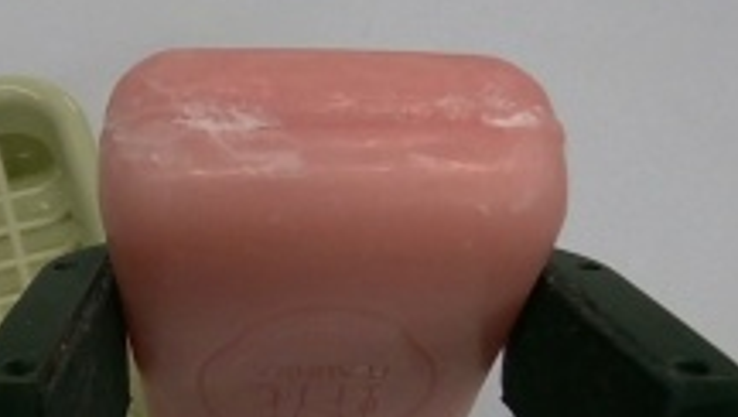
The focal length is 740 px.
From where this photo was taken, how far away is the soap bar near (x=333, y=271)?
A: 0.159 metres
B: 0.041 metres
C: 0.081 metres
C
From where this photo was taken, how far away is the surface at (x=469, y=162)?
A: 0.012 metres
B: 0.022 metres
C: 0.042 metres
D: 0.081 metres
D
From where this photo was taken, how far away is the surface at (x=66, y=158)?
A: 0.505 metres
B: 0.177 metres
C: 0.105 metres
D: 0.299 metres
B
From where this photo was taken, how far away is the surface at (x=391, y=11)?
A: 0.144 metres
B: 0.272 metres
B
From where this photo was taken, how far away is the surface at (x=616, y=415)?
A: 0.112 metres
B: 0.079 metres
C: 0.055 metres
D: 0.038 metres
B
From where this photo was taken, how far away is the surface at (x=674, y=258)?
A: 0.525 metres
B: 0.244 metres
B
At what distance from the camera does the surface at (x=449, y=73) appear?
A: 0.664 metres
B: 0.172 metres
C: 0.088 metres
D: 0.338 metres
C
What's the z-distance of the surface at (x=292, y=411) from the camera?
A: 0.026 metres
B: 0.050 metres
C: 0.192 metres
D: 0.098 metres
D
